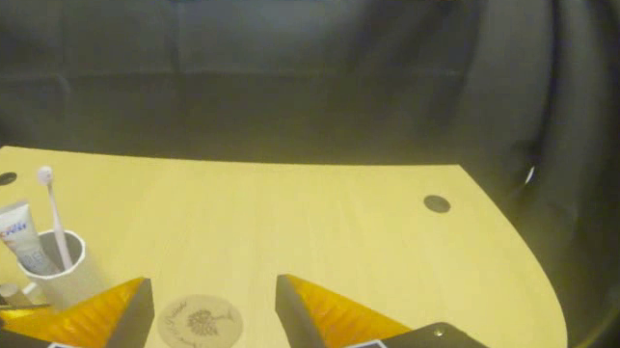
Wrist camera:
**Please tell me the depth of the spot at pixel 257,26 as seen from the camera.**
533 millimeters, roughly.

**depth check: the spot at pixel 401,334 beyond the spot at pixel 211,228? True or false?**
false

**In this picture, how far from the camera is the spot at pixel 84,143?**
Roughly 643 millimeters from the viewpoint.

**Distance of the spot at pixel 17,176 from the lens?**
Around 422 millimeters.

**How far away does the spot at pixel 258,99 sit from the point where this was shot?**
612 millimeters.

